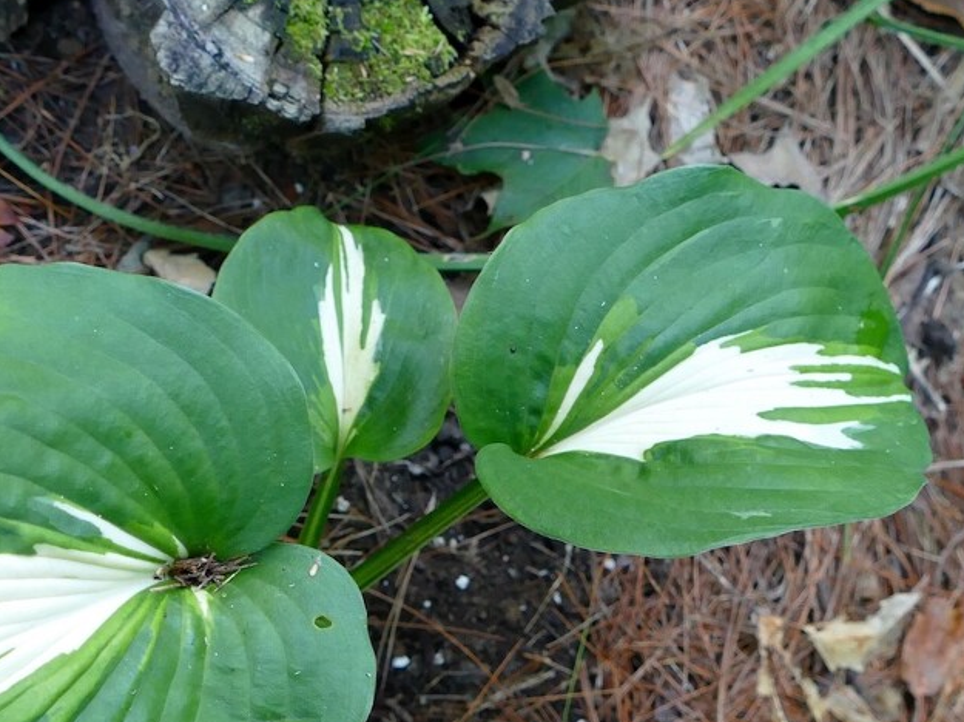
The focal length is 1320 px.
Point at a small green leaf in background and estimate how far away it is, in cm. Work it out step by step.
Pixel: (349, 329)
Edges: (269, 218), (428, 441)
Apparent size = sqrt((428 - 269)**2 + (441 - 218)**2) = 274 px
Physical size ~ 9.0 cm
Distance from the camera = focal length * physical size / apparent size = 1320 * 9.0 / 274 = 43.4 cm
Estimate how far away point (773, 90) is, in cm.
54.4
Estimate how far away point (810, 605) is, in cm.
53.7
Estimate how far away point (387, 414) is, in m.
0.431
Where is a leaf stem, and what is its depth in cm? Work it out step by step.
Pixel: (421, 534)
Edges: (357, 580), (485, 486)
Apparent size = sqrt((485 - 357)**2 + (580 - 486)**2) = 159 px
Physical size ~ 5.3 cm
Distance from the camera = focal length * physical size / apparent size = 1320 * 5.3 / 159 = 44.0 cm
